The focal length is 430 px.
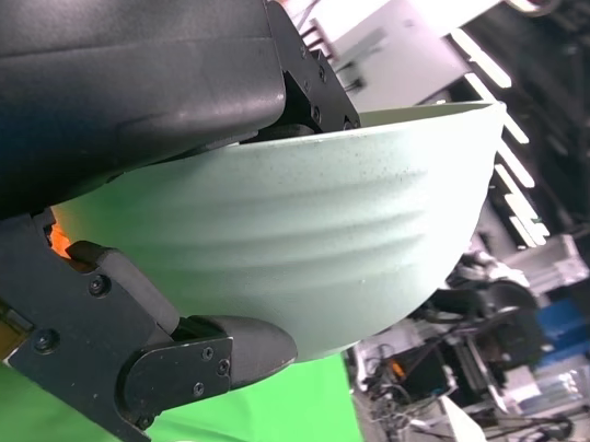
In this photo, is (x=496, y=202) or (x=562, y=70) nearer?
(x=562, y=70)

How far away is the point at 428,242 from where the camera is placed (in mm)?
143

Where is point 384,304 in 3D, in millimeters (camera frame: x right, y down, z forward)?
(31, 29, 148)

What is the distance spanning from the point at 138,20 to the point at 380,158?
69 mm

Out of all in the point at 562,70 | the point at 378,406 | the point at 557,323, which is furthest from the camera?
the point at 557,323

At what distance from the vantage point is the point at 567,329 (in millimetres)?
4545

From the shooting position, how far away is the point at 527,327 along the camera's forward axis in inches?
114.30

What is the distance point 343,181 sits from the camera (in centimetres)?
11.9

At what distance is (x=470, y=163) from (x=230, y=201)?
78 mm

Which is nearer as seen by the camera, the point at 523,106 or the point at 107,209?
the point at 107,209

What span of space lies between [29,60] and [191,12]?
32 millimetres

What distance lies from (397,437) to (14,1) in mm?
3060

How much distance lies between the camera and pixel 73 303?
0.09m

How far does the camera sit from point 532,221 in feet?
15.44

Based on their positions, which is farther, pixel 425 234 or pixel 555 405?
pixel 555 405

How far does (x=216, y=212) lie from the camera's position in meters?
0.12

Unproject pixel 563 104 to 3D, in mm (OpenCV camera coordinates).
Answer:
(2569, -1117, 4119)

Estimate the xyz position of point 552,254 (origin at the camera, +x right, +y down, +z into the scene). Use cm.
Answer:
(171.5, 22.3, 283.8)

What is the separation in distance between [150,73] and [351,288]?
0.09 m

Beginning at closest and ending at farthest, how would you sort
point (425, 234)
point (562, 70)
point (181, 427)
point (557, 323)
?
point (425, 234)
point (181, 427)
point (562, 70)
point (557, 323)

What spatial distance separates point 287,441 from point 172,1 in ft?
1.86

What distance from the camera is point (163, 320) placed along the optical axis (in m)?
0.11

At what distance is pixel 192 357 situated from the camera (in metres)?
0.11
